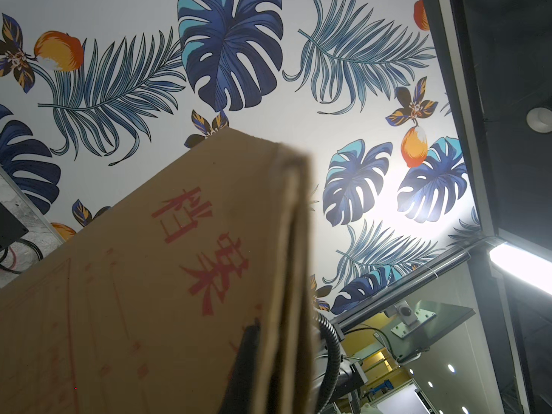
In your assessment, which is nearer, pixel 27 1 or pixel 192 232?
pixel 192 232

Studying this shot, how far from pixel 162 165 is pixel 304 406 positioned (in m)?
0.587

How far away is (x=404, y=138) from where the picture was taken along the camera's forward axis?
2.133 feet

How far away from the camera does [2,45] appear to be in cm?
45.2

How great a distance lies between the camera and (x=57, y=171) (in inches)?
20.99

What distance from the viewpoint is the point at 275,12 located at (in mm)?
521

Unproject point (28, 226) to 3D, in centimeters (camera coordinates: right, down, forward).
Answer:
(-46.4, 3.4, 45.5)

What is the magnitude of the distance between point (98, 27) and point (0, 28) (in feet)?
0.577

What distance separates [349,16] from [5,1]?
671 millimetres

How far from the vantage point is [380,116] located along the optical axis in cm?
62.4

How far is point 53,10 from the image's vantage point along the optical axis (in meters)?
0.451

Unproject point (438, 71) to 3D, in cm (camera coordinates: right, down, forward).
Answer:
(38.8, -30.5, 61.7)

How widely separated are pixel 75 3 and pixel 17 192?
1.199 ft

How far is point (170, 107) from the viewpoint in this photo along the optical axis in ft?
1.759

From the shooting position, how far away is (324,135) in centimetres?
61.3

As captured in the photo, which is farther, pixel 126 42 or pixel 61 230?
pixel 61 230

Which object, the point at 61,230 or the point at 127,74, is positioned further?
the point at 61,230
